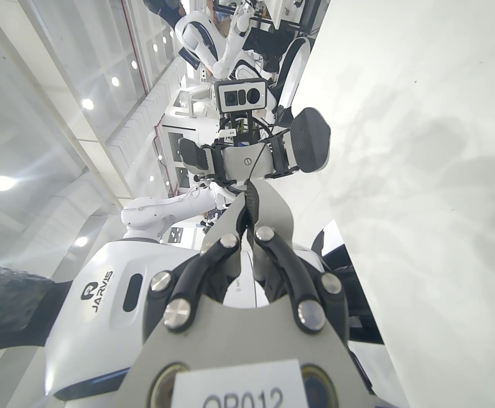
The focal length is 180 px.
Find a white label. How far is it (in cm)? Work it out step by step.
Pixel: (273, 384)
Edge pixels: (174, 383), (302, 383)
Apparent span = 302 − 174 = 128 px
True span ≈ 3.4 cm
Distance from the camera = focal length × true span / apparent span = 180 × 3.4 / 128 = 4.8 cm
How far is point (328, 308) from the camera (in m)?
0.064
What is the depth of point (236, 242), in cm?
8.3
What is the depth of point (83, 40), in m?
3.147
